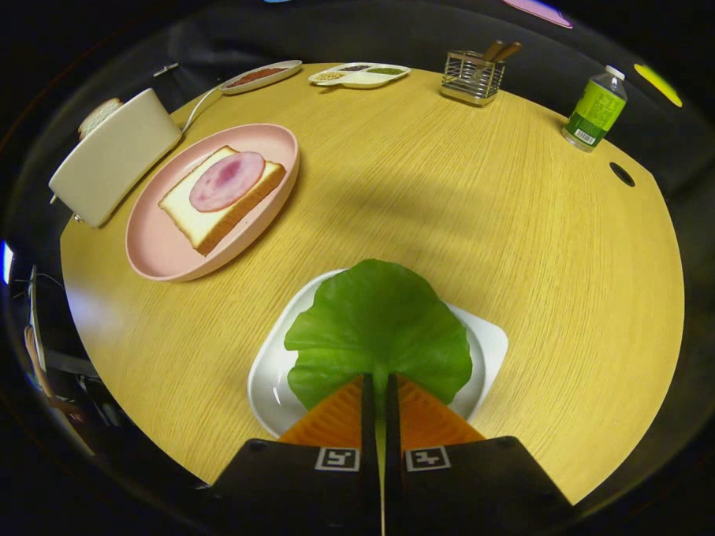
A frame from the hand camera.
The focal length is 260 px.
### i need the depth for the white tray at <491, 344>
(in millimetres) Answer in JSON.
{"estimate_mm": 151}

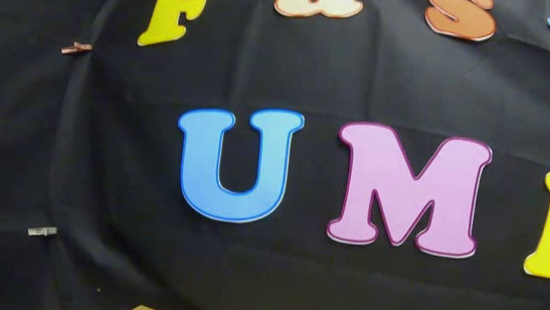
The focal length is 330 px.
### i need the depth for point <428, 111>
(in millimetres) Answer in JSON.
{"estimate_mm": 679}

